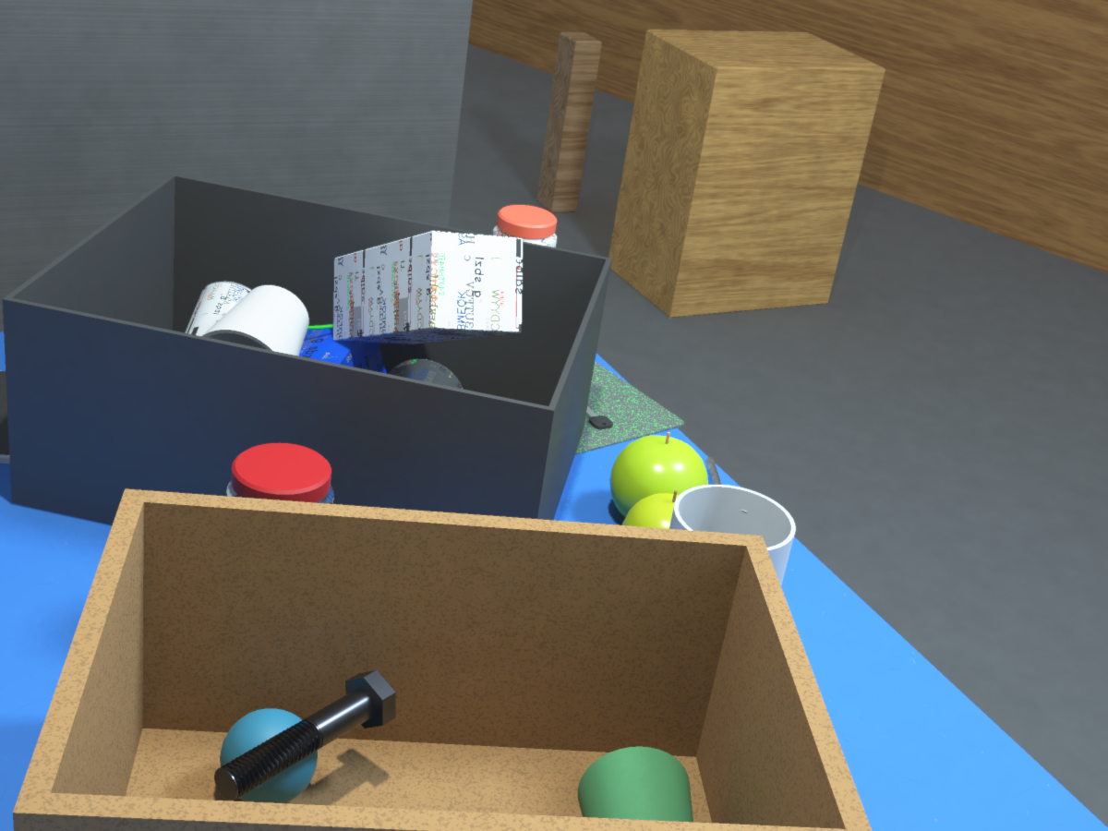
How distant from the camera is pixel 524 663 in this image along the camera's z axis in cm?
90.1

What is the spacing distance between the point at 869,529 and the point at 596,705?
1766 mm

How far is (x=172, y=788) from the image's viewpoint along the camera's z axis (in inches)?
33.85

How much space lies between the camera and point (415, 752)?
0.915 m

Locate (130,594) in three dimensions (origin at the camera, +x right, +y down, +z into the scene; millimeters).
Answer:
(-236, 99, 803)

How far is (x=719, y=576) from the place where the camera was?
88.0 cm

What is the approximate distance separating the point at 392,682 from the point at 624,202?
2.640 m

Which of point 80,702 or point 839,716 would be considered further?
point 839,716

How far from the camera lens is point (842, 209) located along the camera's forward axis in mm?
3400

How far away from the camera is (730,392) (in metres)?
3.019

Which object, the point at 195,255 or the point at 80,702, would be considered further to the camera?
the point at 195,255

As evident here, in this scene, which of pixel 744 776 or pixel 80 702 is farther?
pixel 744 776

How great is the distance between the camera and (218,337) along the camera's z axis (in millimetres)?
1082

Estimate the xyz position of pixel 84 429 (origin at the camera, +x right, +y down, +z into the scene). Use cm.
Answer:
(-34.5, 1.1, 105.9)

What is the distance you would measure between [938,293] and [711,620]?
2.974 m

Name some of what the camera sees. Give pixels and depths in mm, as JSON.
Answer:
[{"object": "box", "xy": [429, 289], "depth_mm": 1043}, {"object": "bolt", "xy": [310, 734], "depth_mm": 825}]

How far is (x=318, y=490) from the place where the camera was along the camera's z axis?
0.925 metres

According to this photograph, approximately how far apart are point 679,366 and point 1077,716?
1.191 m
